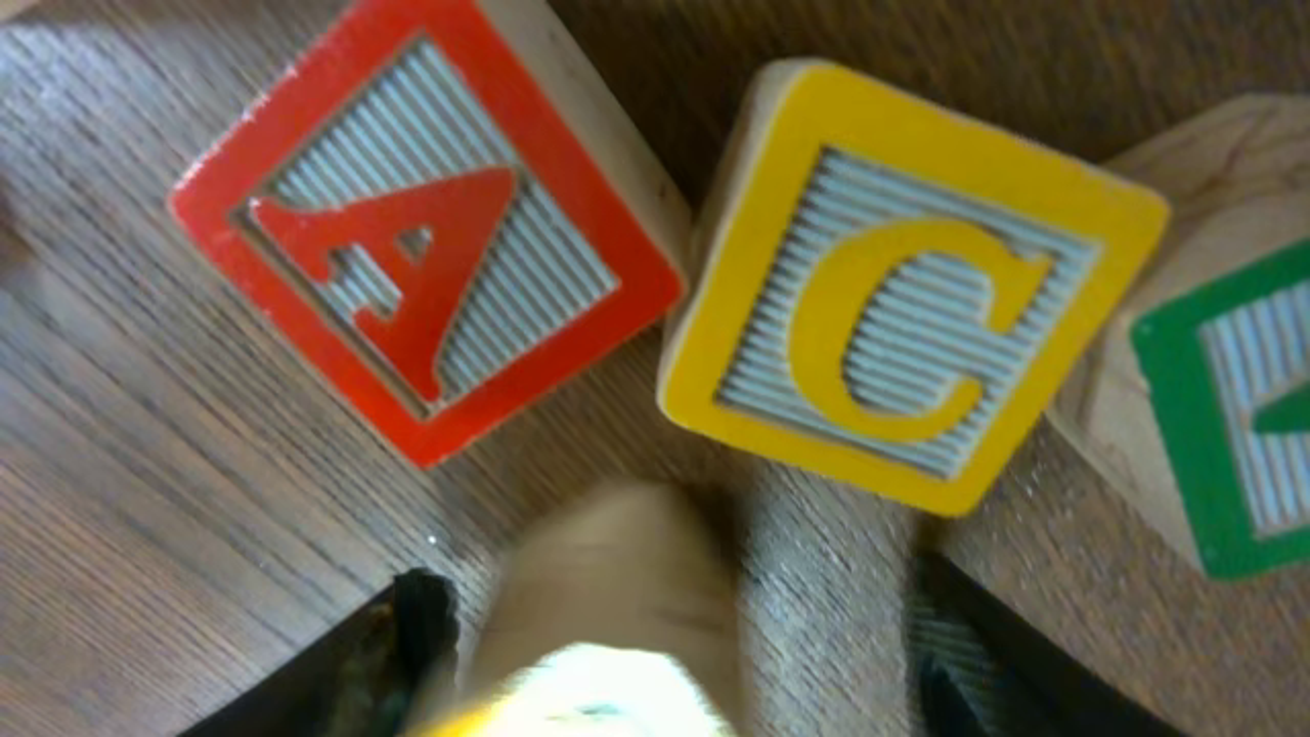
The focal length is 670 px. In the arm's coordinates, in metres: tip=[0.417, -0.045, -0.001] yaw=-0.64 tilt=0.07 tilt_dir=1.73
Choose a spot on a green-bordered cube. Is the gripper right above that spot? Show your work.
Green-bordered cube: pixel (1220, 340)
Spot straight below the gripper: (649, 604)
Error right in the image: about 0.045 m
Error up in the image: about 0.051 m
Image right, in the arm's axes = (cos(yaw), sin(yaw)) = (cos(-0.64), sin(-0.64)) = (0.802, -0.597)
Image up, in the arm's axes = (-sin(yaw), cos(yaw)) = (0.597, 0.802)
Move = error right * image right + error up * image up = 0.045 * (0.802, -0.597) + 0.051 * (0.597, 0.802) = (0.067, 0.014) m
Target = tip + move = (0.417, -0.045) + (0.067, 0.014) = (0.484, -0.031) m
Length of the move = sqrt(0.067^2 + 0.014^2) = 0.068 m
Lined up (within 0.02 m)? 0.068 >= 0.02, so no
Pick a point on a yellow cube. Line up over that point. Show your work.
Yellow cube: pixel (926, 252)
Spot straight below the gripper: (649, 604)
Error right in the image: about 0.022 m
Error up in the image: about 0.058 m
Image right, in the arm's axes = (cos(yaw), sin(yaw)) = (cos(-0.64), sin(-0.64)) = (0.802, -0.597)
Image up, in the arm's axes = (-sin(yaw), cos(yaw)) = (0.597, 0.802)
Move = error right * image right + error up * image up = 0.022 * (0.802, -0.597) + 0.058 * (0.597, 0.802) = (0.052, 0.033) m
Target = tip + move = (0.417, -0.045) + (0.052, 0.033) = (0.469, -0.012) m
Length of the move = sqrt(0.052^2 + 0.033^2) = 0.062 m
Lined up already (within 0.02 m)? 0.062 >= 0.02, so no
